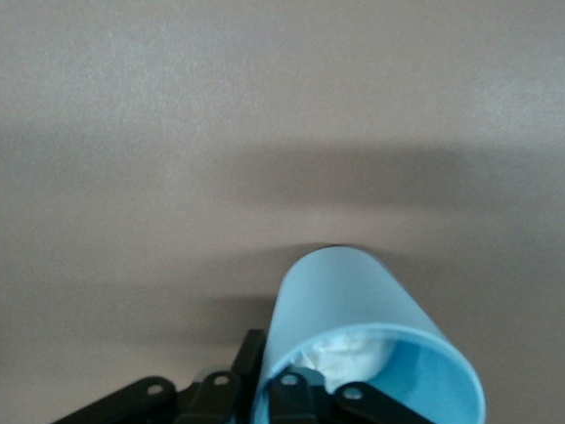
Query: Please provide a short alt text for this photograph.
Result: A light blue cup with something white inside lies on a plain greyish surface beside black gripper fingers.
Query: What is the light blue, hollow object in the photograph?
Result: A cup
Query: From the camera's point of view, which is nearer: pixel (x=396, y=391) or the cup near (x=346, y=296)? Tell me briefly.
Result: That's the cup near (x=346, y=296).
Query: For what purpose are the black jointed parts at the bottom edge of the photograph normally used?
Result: Gripping objects
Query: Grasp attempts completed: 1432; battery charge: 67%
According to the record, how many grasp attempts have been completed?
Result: 1432 grasp attempts
